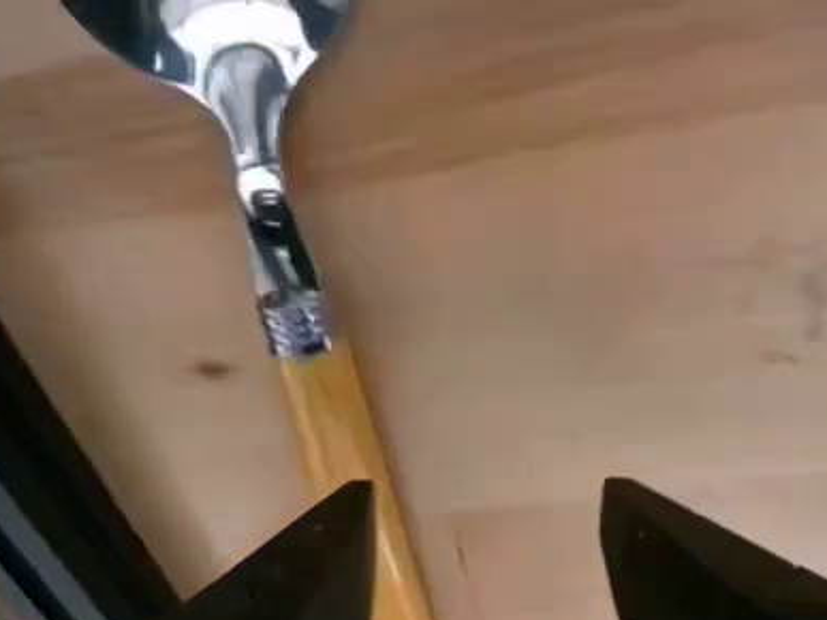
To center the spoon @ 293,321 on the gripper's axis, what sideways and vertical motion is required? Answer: The gripper should go 3.2 cm to the left and 2.6 cm up.
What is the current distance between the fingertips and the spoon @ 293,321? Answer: Close to 4.5 cm.
